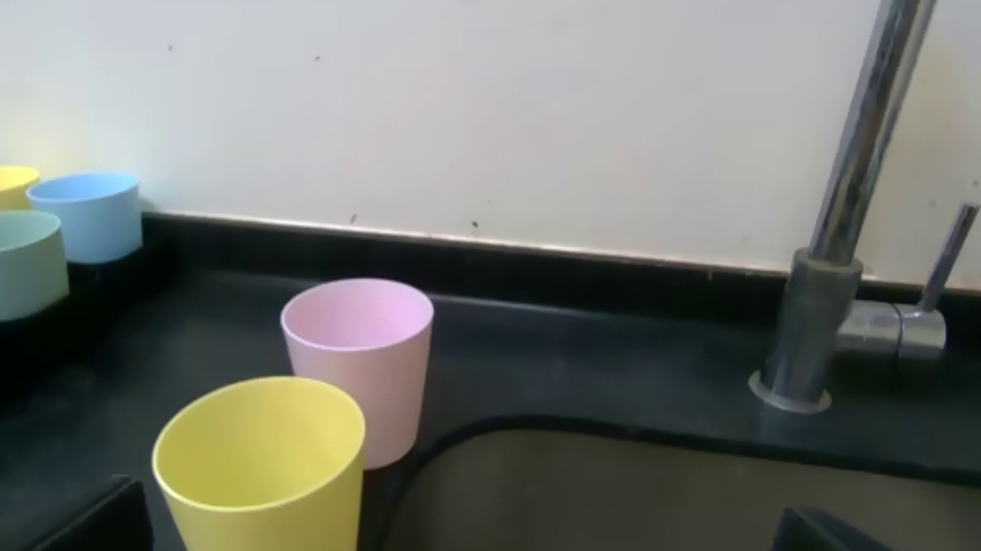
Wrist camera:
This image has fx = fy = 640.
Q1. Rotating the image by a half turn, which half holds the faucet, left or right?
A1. Left

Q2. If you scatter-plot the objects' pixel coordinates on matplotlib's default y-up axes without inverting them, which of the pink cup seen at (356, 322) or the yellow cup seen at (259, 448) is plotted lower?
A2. The pink cup

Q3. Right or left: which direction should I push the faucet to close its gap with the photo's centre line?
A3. Left

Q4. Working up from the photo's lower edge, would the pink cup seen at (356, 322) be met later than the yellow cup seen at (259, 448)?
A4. Yes

